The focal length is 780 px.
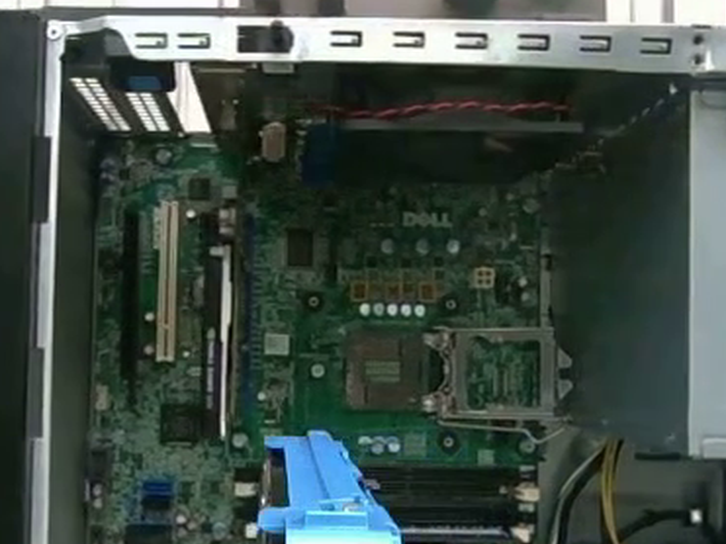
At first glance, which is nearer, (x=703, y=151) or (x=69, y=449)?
(x=703, y=151)

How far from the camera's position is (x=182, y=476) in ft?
1.334

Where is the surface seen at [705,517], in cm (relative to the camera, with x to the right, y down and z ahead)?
(18.9, 13.7, 44.4)

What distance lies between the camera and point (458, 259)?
43.3cm

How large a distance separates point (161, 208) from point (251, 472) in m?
0.148

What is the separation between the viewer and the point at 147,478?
0.403 metres

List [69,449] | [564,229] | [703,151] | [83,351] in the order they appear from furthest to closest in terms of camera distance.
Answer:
[564,229] → [83,351] → [69,449] → [703,151]

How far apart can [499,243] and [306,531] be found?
322 mm

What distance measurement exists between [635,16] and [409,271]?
0.668ft

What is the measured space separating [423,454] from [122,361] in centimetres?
17.0

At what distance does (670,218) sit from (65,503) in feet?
0.962

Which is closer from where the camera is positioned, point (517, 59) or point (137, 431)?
point (517, 59)

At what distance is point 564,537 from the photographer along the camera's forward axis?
0.423m

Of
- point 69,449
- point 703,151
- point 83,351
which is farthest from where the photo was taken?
point 83,351

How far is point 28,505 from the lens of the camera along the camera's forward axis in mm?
254

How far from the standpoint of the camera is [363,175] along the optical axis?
0.375 m

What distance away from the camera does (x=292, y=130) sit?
41.1cm

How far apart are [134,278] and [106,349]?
41mm

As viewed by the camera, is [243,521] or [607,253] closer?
[607,253]

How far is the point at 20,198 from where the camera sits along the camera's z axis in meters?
0.260

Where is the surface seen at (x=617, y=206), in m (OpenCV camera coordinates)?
(0.113, -0.029, 0.366)

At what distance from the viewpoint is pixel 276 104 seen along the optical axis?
0.359 metres

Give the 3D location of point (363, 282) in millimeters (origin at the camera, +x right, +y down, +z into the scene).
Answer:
(-1, 6, 419)
